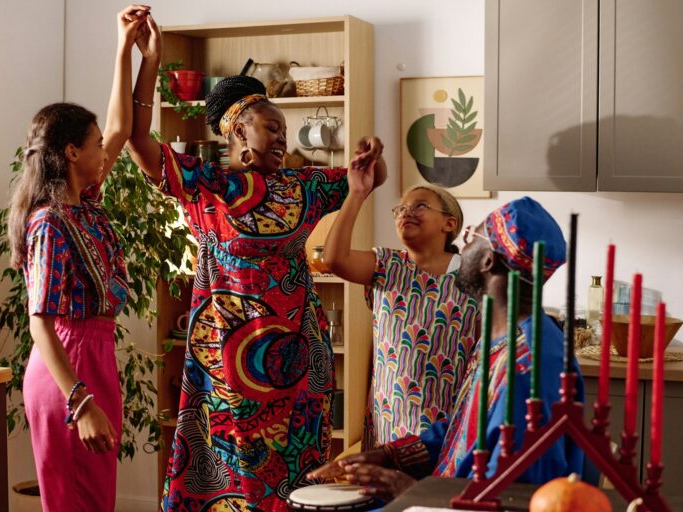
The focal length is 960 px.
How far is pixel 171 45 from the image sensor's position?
4.11 meters

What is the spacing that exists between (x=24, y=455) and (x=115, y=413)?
2.16m

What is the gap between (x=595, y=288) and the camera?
372cm

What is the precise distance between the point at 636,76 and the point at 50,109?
204 centimetres

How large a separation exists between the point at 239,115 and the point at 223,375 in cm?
65

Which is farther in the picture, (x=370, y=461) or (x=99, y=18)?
(x=99, y=18)

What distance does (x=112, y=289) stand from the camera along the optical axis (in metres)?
2.32

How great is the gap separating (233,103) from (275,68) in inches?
62.9

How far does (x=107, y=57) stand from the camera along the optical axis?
4432 millimetres

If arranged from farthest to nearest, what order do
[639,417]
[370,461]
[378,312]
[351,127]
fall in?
[351,127]
[639,417]
[378,312]
[370,461]

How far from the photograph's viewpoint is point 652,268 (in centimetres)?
377

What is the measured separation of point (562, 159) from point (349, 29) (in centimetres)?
99

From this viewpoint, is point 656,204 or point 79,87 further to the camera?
point 79,87

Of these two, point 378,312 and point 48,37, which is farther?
point 48,37

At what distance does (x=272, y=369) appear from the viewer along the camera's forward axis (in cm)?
235

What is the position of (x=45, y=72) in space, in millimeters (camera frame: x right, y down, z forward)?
(-1351, -838, 4365)

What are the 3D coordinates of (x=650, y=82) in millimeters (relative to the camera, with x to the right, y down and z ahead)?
(1068, -600, 3338)

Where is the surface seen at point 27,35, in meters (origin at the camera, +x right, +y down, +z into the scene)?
(-1.39, -0.98, 4.23)

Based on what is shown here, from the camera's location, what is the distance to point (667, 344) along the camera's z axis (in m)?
3.58

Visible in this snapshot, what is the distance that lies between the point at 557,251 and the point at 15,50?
125 inches

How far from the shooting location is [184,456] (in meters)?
2.40

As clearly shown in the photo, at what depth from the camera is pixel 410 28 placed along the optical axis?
13.2 ft

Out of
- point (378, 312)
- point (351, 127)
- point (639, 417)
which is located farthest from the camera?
point (351, 127)
